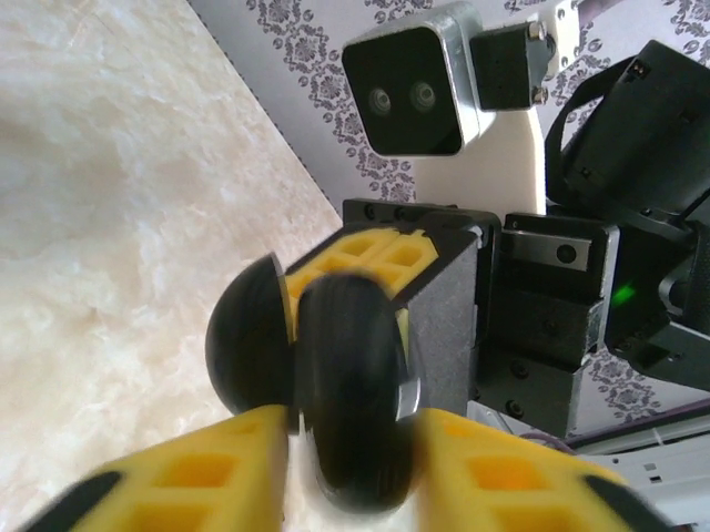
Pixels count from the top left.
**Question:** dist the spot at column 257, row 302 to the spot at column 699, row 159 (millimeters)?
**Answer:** 166 mm

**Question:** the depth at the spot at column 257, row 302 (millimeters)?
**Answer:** 93 mm

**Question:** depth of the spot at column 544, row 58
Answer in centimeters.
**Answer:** 13.1 cm

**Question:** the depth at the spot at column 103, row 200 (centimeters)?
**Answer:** 30.7 cm

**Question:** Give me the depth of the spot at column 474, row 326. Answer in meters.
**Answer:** 0.139 m

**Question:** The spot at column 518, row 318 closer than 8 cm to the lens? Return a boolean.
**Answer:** false

